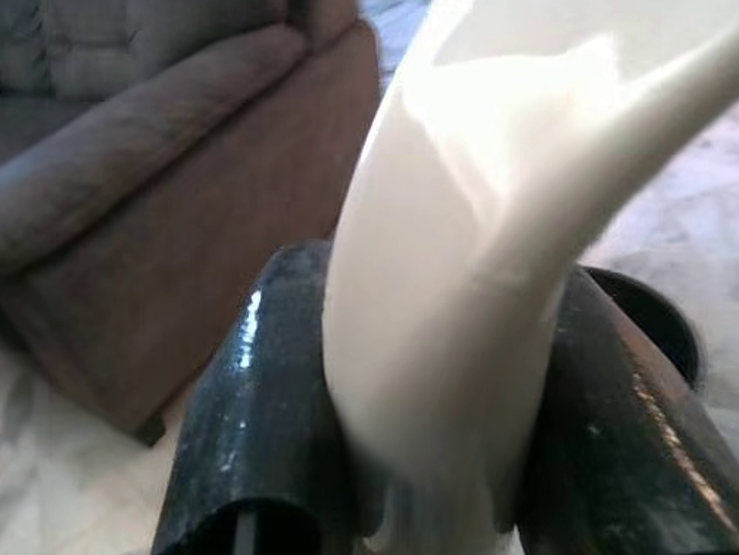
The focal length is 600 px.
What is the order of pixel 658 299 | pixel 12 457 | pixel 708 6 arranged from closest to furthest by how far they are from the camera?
1. pixel 708 6
2. pixel 658 299
3. pixel 12 457

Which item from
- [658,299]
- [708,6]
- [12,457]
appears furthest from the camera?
[12,457]

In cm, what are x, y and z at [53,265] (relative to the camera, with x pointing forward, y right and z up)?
(78.6, -43.1, 1.6)

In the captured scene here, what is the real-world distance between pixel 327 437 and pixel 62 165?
862 millimetres

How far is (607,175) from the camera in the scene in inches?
2.72

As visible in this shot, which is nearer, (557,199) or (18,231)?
(557,199)

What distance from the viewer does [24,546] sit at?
94.2cm

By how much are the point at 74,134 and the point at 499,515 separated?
92.2 centimetres

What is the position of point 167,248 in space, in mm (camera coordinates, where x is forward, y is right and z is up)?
(889, -308, 45)

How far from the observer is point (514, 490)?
6.7 centimetres

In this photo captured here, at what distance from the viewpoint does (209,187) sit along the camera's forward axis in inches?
36.42

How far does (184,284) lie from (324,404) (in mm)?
918

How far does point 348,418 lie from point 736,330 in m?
1.126

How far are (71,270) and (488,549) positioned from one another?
0.842 metres

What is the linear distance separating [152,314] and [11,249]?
21.9cm

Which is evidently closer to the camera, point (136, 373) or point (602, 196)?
point (602, 196)

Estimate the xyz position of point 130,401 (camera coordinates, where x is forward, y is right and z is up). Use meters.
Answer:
(0.930, -0.381, -0.197)

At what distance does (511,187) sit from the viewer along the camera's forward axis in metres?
0.072

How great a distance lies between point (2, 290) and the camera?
80.2cm

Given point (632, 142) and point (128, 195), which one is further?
point (128, 195)

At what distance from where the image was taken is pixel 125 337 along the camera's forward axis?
87.1 centimetres

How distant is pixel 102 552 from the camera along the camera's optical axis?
91.2 centimetres

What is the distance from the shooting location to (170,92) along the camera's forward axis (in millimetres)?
893
